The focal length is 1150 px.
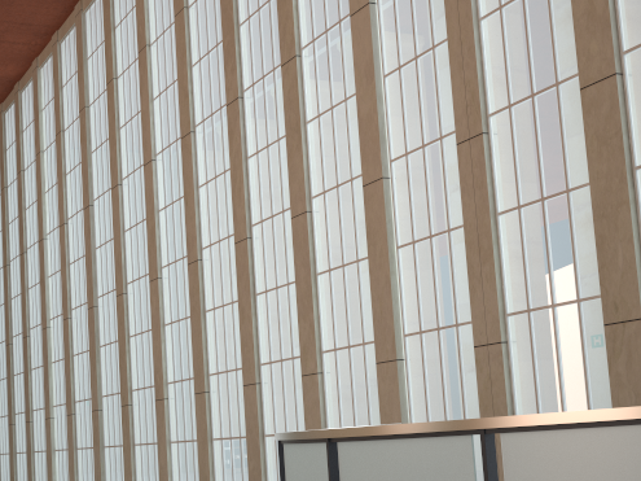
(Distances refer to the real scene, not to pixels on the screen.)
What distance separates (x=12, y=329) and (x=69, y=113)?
41.1 ft

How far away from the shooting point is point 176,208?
107 ft

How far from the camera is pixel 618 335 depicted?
52.5 feet

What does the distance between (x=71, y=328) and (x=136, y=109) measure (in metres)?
10.2

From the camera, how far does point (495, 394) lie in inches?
733

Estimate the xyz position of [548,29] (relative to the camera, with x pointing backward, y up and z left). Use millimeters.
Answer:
(-17776, 3283, -3550)

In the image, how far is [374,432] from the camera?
9.68 metres

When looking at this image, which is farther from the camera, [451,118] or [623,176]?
[451,118]

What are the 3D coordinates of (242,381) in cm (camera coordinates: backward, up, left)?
(-2791, -344, 188)

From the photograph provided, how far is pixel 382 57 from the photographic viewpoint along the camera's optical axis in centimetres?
2230

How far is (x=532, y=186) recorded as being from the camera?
18.1m

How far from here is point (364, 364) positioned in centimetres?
2277

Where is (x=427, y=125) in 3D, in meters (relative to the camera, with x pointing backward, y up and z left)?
(-20.87, 2.10, -1.96)

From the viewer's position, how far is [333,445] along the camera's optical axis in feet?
34.8

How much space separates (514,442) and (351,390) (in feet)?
49.4

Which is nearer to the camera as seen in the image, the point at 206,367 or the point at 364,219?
the point at 364,219

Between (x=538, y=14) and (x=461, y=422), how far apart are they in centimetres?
1083

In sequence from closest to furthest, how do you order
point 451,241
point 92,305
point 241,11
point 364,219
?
1. point 451,241
2. point 364,219
3. point 241,11
4. point 92,305

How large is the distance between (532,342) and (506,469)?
32.2ft

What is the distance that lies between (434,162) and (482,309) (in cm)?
311

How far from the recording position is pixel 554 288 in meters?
17.5

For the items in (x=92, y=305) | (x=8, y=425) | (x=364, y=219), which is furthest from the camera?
(x=8, y=425)

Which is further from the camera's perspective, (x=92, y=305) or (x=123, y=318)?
(x=92, y=305)
